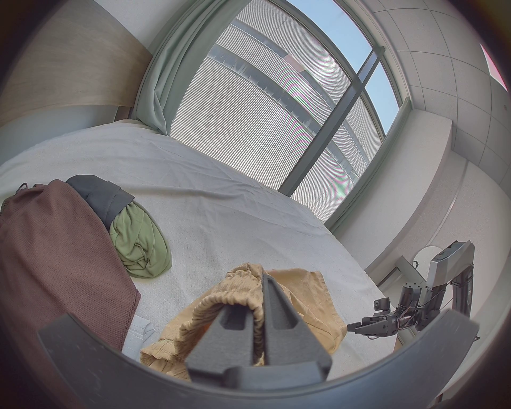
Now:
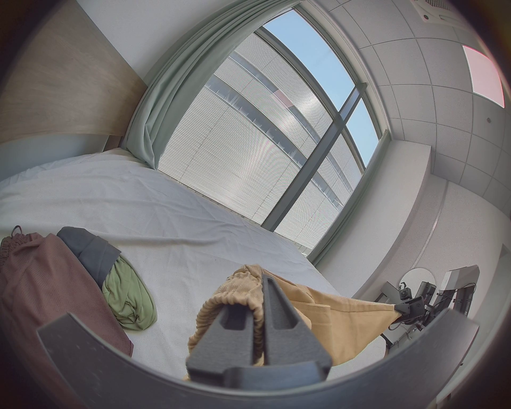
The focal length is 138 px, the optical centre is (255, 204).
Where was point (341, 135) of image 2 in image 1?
[359, 99]
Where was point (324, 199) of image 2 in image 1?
[340, 171]
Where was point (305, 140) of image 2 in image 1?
[320, 107]
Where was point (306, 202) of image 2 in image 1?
[322, 170]
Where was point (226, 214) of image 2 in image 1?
[241, 179]
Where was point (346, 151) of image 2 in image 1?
[364, 118]
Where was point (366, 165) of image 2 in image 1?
[386, 133]
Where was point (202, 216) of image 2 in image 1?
[217, 177]
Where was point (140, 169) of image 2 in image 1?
[152, 135]
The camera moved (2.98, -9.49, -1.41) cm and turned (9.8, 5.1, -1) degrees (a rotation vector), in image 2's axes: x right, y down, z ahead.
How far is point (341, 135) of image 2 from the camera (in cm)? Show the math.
Match in image 1: (359, 99)
Lens distortion: too large to triangulate
Estimated depth ~ 149.9 cm
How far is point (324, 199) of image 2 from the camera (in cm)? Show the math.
Match in image 1: (340, 171)
Lens distortion: too large to triangulate
Estimated depth ~ 171.1 cm
